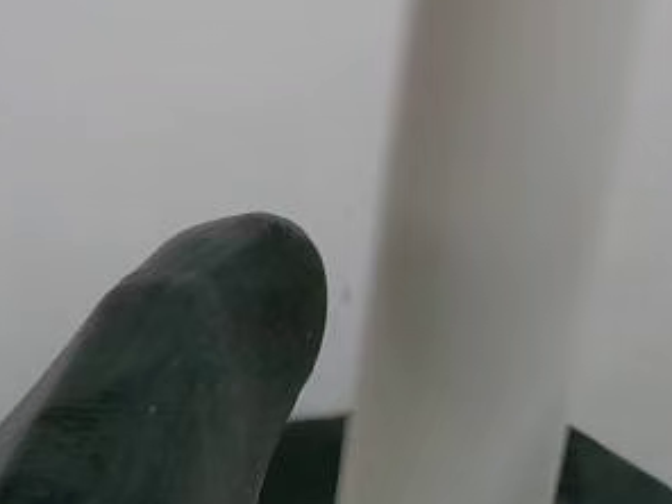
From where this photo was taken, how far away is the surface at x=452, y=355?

It's about 10.4 cm away.

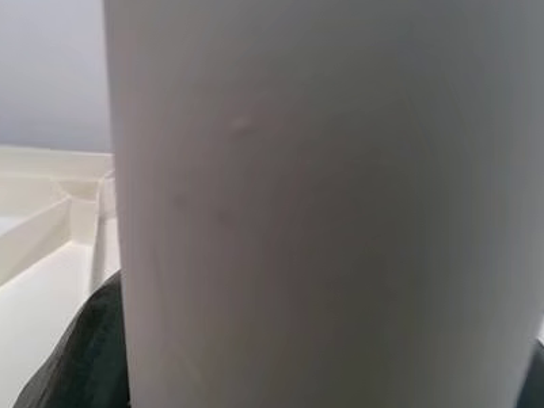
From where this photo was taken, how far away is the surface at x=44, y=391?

It's about 5.8 cm away.

